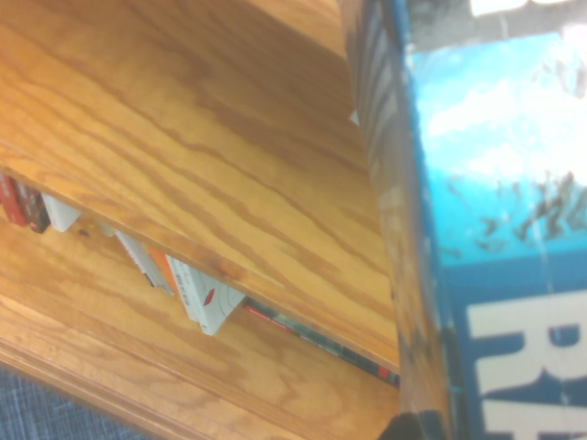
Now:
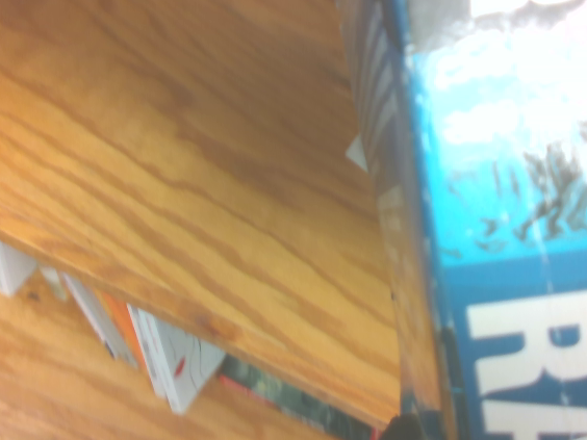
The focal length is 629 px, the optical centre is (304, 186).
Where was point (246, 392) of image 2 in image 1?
[268, 320]
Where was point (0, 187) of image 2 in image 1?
[46, 151]
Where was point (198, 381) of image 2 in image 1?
[226, 308]
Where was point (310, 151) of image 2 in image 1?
[316, 114]
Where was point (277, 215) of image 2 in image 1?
[282, 174]
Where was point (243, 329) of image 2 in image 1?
[247, 271]
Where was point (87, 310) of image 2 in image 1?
[128, 247]
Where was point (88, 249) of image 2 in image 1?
[119, 203]
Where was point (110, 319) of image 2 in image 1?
[148, 255]
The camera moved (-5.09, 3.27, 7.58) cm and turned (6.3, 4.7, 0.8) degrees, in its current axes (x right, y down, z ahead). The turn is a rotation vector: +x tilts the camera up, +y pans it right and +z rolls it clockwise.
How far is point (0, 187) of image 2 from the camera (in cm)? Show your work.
In image 1: (46, 151)
Lens distortion: small
With the camera's turn undone = (46, 151) rotated by (-6.3, -4.7, -0.8) degrees = (-17, 224)
Shift in y = 224 - 187 = 37 px
Pixels from centre = 224 - 186 = 38 px
Depth = (focal length · move down - pixels from centre · move ahead) / shift = (629 · 3.27 - 38 · 7.58) / 37 = (2056.83 - 288.04) / 37 = 1768.79 / 37 = 47.8 cm
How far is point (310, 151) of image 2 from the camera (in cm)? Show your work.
In image 1: (316, 114)
Lens distortion: small
With the camera's turn undone = (316, 114) rotated by (-6.3, -4.7, -0.8) degrees = (264, 184)
Shift in x = 264 - 310 = -46 px
Pixels from centre = 264 - 304 = -40 px
Depth = (focal length · move right - pixels from centre · move ahead) / shift = (629 · (-5.09) - (-40) · 7.58) / (-46) = (-3201.61 - (-303.2)) / (-46) = -2898.41 / (-46) = 63.0 cm
